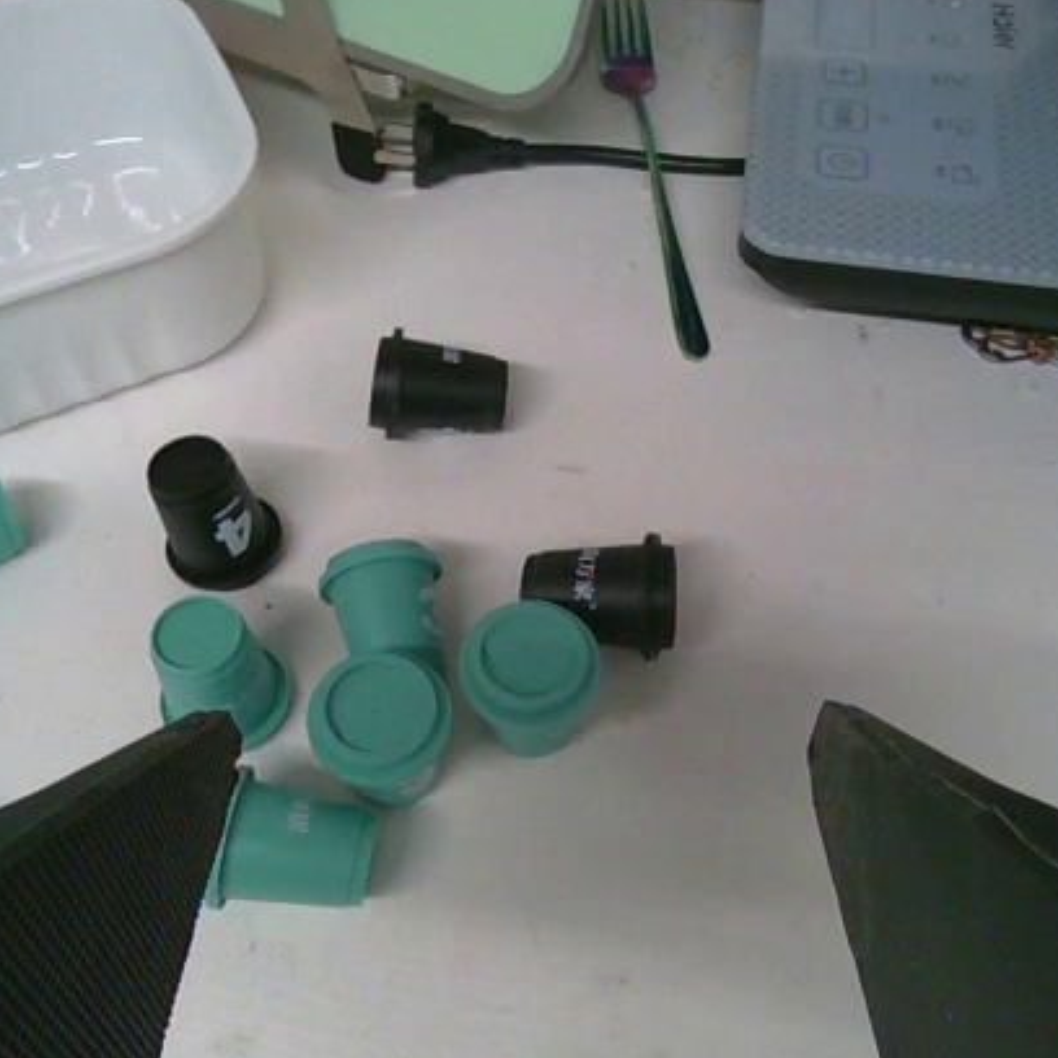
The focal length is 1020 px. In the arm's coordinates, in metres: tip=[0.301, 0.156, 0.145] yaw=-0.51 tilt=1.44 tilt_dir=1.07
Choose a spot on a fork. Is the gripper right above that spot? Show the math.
Fork: at (628, 50)
Going straight down, the gripper lands at: (527, 966)
Error right in the image ≈ 0.044 m
Error up in the image ≈ 0.386 m
Image right, in the arm's axes = (cos(yaw), sin(yaw)) = (cos(-0.51), sin(-0.51)) = (0.873, -0.488)
Image up, in the arm's axes = (-sin(yaw), cos(yaw)) = (0.488, 0.873)
Move = error right × image right + error up × image up = 0.044 × (0.873, -0.488) + 0.386 × (0.488, 0.873) = (0.227, 0.316) m
New position = tip + move = (0.301, 0.156) + (0.227, 0.316) = (0.528, 0.472) m
Length of the move = √(0.227² + 0.316²) = 0.389 m
Lined up (within 0.02 m)? 0.389 ≥ 0.02, so no
